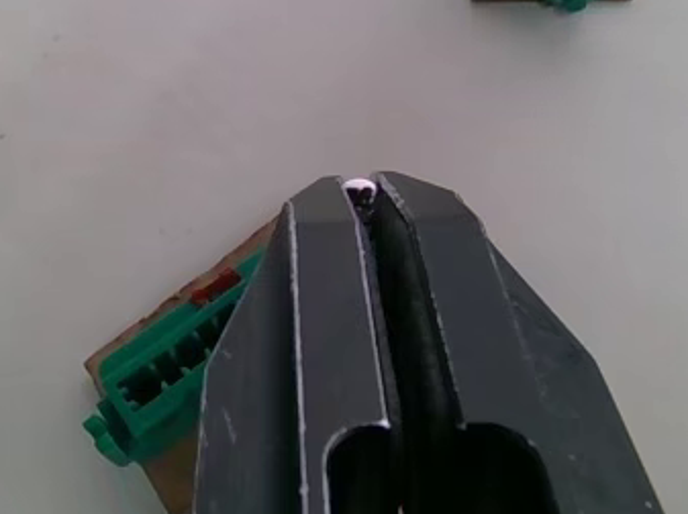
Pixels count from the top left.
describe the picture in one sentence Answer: A dark two-finger gripper points over a pale surface, with a slotted green plastic part on a brown base at left and a bit of another green and brown item at the top edge.
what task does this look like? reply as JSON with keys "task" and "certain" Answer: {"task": "handling a small part with the gripper", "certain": false}
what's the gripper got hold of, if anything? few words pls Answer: Small shiny object at the fingertips
Quick one: the spot at (482,74) nearer the lens than the green screw holder @ (154,380)? Return JSON. Answer: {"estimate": false}
In this picture, how far from the camera is the spot at (21,508)? (Unit: centimeters) Return JSON. Answer: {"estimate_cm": 10.9}
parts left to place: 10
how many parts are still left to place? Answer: There are 10 parts left to place.
distance from camera to the spot at (211,362)? (Unit: centimeters) Return JSON. Answer: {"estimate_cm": 6.8}
